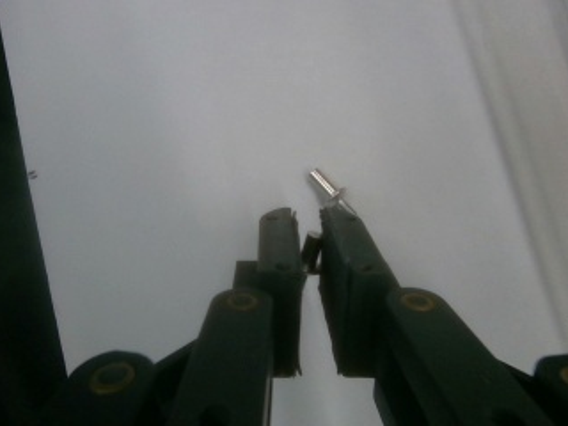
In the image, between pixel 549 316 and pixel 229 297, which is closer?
pixel 229 297

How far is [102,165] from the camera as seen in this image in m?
0.135

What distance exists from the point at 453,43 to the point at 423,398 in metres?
0.136

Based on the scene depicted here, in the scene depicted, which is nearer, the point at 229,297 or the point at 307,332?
the point at 229,297

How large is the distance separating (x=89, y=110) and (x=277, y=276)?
10.4 centimetres

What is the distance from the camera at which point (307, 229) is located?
0.136 meters

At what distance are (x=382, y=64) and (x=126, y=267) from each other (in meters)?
0.118

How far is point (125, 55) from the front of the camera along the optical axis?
13.9 cm

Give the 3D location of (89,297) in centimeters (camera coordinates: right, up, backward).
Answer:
(-6.7, -2.9, -13.1)

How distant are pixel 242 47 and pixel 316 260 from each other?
85mm

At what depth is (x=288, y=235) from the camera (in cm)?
9.1

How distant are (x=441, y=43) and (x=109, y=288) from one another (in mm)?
150

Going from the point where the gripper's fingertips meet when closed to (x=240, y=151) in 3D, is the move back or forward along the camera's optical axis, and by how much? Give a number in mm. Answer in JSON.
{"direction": "forward", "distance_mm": 26}

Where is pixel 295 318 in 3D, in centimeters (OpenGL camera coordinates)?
(0.2, -2.1, -7.7)

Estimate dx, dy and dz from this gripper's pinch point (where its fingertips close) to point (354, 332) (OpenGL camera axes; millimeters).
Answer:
(9, -17, 35)

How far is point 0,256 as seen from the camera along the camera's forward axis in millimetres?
190

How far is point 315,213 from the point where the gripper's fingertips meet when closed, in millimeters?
27

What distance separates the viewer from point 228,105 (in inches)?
5.49

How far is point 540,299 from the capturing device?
13.9cm

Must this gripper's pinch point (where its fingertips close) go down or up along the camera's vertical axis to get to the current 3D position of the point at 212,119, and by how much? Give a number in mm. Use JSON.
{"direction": "up", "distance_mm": 40}

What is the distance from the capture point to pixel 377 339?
7.7 cm

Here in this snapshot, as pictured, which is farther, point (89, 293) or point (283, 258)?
point (89, 293)

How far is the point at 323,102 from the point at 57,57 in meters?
0.099

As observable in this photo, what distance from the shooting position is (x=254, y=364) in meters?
0.055

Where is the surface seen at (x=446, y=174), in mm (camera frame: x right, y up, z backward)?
(59, 14, -142)
